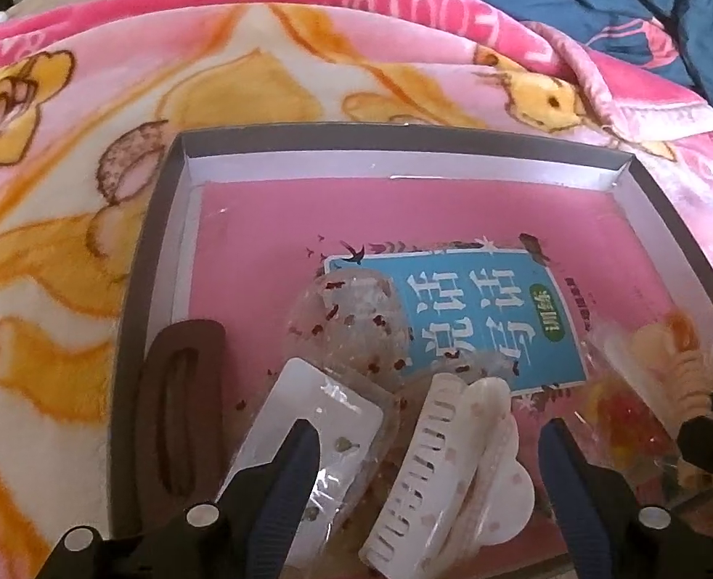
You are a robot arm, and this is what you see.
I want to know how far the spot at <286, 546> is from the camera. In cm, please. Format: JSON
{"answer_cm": 8.5}
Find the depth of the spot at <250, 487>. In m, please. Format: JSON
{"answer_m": 0.087}
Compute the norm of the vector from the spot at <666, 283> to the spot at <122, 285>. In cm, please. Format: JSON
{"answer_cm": 32.2}
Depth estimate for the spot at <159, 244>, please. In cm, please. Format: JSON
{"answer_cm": 19.5}
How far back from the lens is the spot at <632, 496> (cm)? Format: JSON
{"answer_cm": 7.0}
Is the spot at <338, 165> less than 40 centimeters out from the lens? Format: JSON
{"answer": true}
